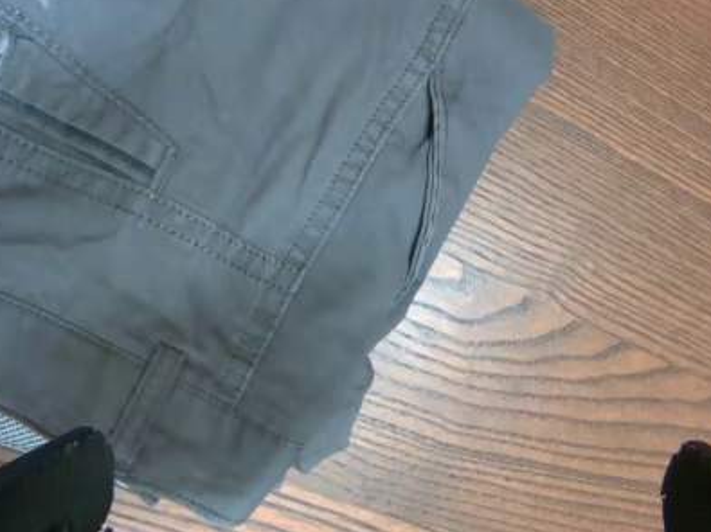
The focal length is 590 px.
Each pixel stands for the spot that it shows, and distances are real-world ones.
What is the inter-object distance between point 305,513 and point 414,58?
0.20 metres

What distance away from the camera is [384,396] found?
0.27 m

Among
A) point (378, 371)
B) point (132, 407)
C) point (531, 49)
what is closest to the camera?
point (132, 407)

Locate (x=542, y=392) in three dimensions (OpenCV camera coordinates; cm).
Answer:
(9.4, 6.3, 28.8)

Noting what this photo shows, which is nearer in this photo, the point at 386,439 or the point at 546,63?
the point at 546,63

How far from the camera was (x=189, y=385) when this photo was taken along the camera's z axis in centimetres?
21.6

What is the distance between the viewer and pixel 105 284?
0.21 meters

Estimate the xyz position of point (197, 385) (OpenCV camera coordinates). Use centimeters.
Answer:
(-5.7, 4.3, 21.6)

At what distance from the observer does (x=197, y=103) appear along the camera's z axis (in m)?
0.22

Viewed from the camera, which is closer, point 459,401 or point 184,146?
point 184,146

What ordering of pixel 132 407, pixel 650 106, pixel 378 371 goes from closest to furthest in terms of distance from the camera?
pixel 132 407 < pixel 378 371 < pixel 650 106

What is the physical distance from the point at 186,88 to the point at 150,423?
0.398 feet

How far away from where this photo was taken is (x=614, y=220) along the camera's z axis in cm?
29.6

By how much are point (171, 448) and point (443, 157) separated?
0.490 ft

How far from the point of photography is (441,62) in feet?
0.76

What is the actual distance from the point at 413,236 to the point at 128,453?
0.13 m

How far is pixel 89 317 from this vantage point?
214 mm

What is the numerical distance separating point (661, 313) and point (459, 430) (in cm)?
12.8

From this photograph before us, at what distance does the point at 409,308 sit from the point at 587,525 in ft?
0.49

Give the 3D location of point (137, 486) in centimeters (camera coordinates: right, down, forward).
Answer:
(-7.7, 7.8, 21.3)

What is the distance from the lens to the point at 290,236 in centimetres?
22.1

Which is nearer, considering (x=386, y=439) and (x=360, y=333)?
(x=360, y=333)

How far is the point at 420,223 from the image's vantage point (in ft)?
0.76
